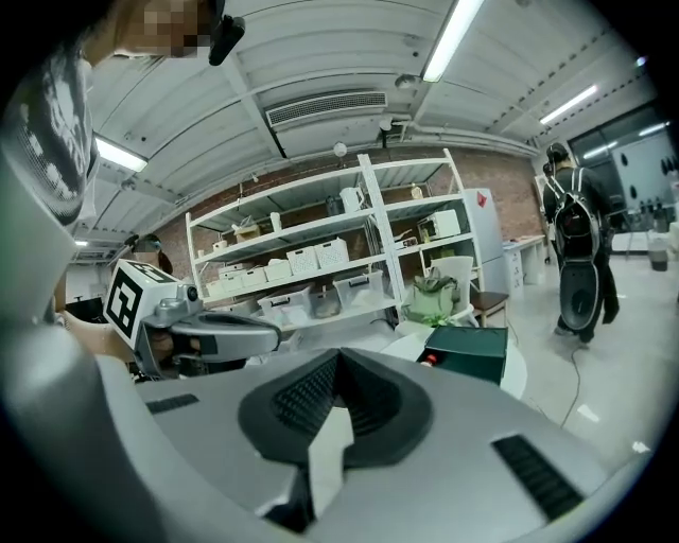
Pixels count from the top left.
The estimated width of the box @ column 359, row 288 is 0.4 m.
